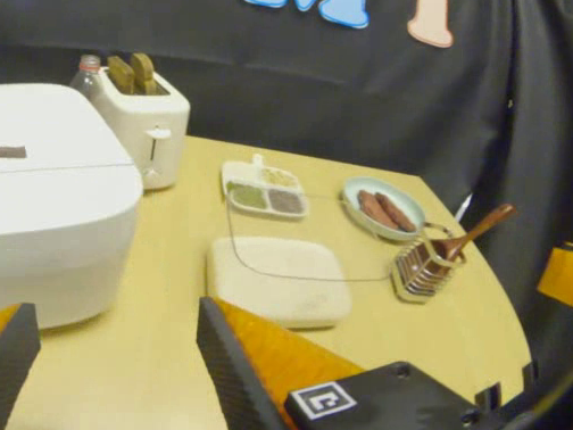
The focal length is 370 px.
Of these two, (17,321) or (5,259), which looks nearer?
(17,321)

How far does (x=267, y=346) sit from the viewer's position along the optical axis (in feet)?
0.40

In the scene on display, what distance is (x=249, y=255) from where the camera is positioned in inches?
19.82

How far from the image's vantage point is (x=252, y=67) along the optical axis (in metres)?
0.85

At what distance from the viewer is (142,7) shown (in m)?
0.66

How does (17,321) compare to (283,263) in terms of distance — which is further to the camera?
(283,263)

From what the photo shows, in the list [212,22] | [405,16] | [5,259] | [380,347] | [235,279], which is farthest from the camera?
[405,16]

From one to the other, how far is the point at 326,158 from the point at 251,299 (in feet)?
2.42

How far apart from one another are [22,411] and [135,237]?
322mm

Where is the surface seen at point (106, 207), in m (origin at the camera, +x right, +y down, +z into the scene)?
(-0.140, -0.004, 0.259)

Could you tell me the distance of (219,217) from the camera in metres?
0.60

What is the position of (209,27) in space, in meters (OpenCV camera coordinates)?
(-0.148, -0.499, 0.748)

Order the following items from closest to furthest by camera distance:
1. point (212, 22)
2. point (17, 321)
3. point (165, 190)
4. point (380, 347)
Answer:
point (17, 321), point (380, 347), point (165, 190), point (212, 22)

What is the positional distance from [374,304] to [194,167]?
45.1 centimetres

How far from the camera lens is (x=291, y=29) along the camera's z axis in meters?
0.81

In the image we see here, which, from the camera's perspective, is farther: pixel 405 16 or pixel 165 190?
pixel 405 16

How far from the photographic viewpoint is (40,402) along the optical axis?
25.5 cm

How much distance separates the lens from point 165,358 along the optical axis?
36.2cm

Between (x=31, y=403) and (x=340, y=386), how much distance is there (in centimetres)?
32.6

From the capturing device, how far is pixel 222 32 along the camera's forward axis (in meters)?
0.77

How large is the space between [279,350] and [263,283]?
34.6cm

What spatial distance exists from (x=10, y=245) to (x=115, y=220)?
0.09m

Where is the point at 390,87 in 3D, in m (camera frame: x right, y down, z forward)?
(0.326, -0.371, 0.954)
